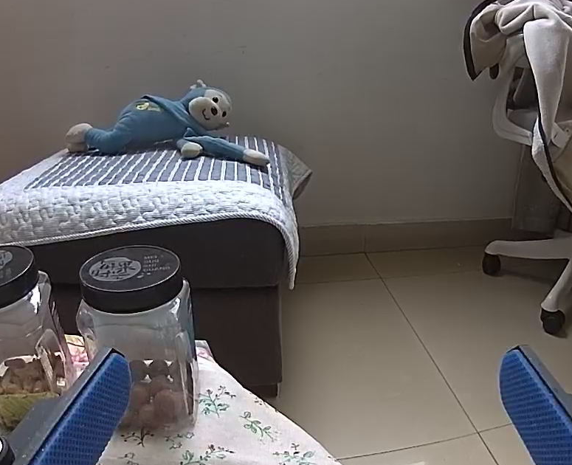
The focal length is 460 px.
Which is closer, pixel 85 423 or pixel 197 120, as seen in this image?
pixel 85 423

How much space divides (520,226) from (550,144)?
0.679m

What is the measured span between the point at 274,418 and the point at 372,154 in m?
0.970

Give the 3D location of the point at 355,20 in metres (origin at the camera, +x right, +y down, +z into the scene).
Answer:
(0.181, -0.574, 1.131)

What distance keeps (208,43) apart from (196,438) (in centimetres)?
100.3

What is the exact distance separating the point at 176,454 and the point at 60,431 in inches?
13.11

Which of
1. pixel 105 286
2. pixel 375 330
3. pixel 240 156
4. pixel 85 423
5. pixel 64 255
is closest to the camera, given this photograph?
pixel 85 423

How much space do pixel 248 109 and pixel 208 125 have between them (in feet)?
0.911

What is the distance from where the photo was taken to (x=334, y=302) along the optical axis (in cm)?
111.0

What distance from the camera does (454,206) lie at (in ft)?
4.505

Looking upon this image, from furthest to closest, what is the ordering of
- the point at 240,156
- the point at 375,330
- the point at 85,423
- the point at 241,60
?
the point at 241,60
the point at 375,330
the point at 240,156
the point at 85,423

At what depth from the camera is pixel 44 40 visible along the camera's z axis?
103.8 cm

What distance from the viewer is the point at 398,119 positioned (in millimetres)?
1250

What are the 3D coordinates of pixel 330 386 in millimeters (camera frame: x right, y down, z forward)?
(81, 293, 831)

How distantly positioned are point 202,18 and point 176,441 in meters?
1.033

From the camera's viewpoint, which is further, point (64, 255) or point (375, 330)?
point (375, 330)

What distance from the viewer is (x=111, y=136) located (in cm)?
89.0

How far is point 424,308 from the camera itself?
107.3 centimetres

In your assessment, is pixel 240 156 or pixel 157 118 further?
pixel 157 118

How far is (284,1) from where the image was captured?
43.00 inches

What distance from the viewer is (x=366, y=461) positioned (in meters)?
0.656

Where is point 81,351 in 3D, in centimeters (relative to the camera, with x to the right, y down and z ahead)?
(-24.4, 14.1, 49.1)

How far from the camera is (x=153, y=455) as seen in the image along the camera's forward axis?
364 millimetres
